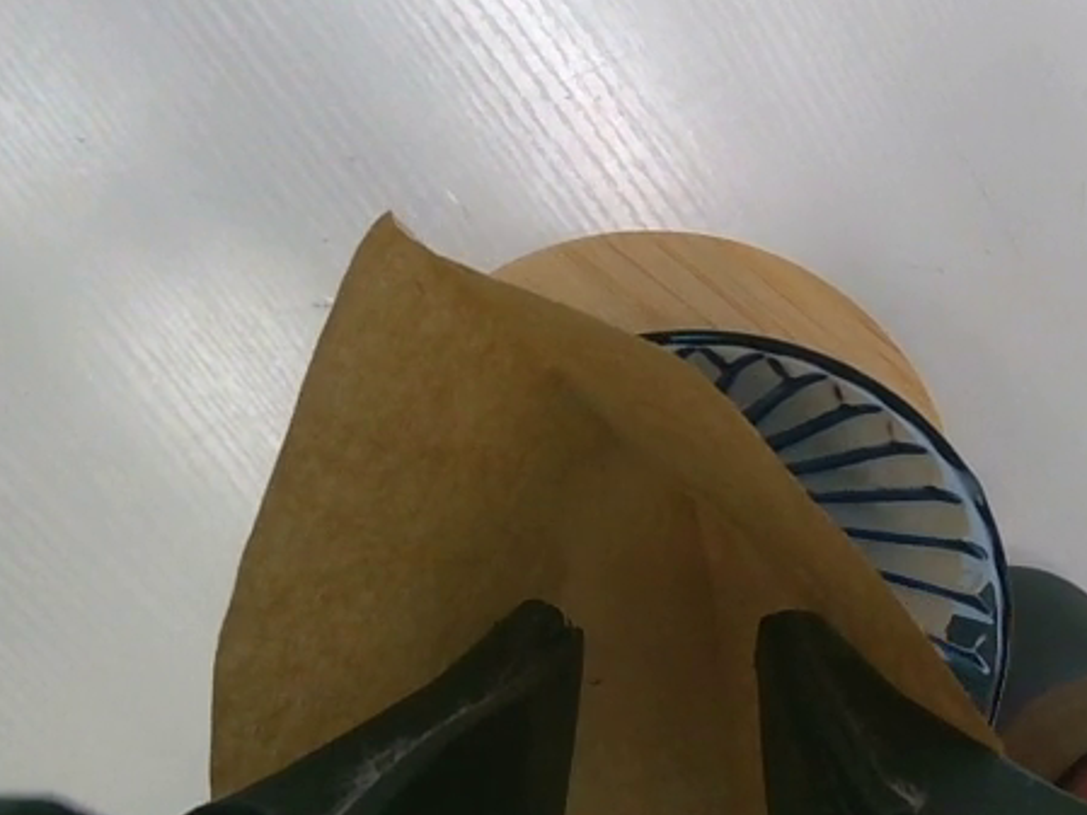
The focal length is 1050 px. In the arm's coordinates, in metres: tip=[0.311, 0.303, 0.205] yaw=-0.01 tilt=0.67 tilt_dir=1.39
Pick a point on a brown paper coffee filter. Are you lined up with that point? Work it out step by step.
Brown paper coffee filter: pixel (516, 463)
Where the gripper would land if lowered vertically: (599, 414)
Offset right in the image ≈ -0.020 m
Offset up in the image ≈ 0.025 m (measured parallel to the ground, though from here the point appears below the landing spot)
Image right, in the arm's axes = (cos(yaw), sin(yaw)) = (cos(-0.01), sin(-0.01)) = (1.000, -0.010)
Image up, in the arm's axes = (-sin(yaw), cos(yaw)) = (0.010, 1.000)
Move = offset right * image right + offset up * image up = -0.020 * (1.000, -0.010) + 0.025 * (0.010, 1.000) = (-0.020, 0.025) m
Target = tip + move = (0.311, 0.303) + (-0.020, 0.025) = (0.291, 0.328) m
Distance to move = sqrt((-0.020)^2 + 0.025^2) = 0.032 m
Lined up (within 0.02 m)? 0.032 >= 0.02, so no
